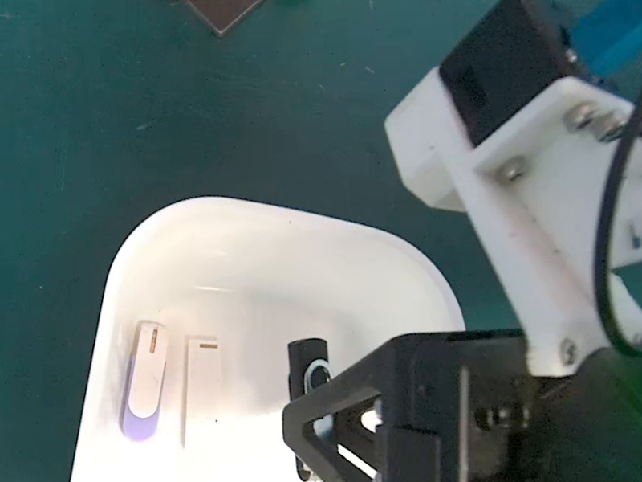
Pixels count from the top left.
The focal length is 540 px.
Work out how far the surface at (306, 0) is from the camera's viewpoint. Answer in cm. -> 37.8 centimeters
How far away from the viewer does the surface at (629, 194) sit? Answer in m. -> 0.170 meters
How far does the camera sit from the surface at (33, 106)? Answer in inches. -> 11.6 inches
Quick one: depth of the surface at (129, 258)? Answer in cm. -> 22.0 centimeters
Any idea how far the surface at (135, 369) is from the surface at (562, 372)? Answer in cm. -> 18.7 centimeters
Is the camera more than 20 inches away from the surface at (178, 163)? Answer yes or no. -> no
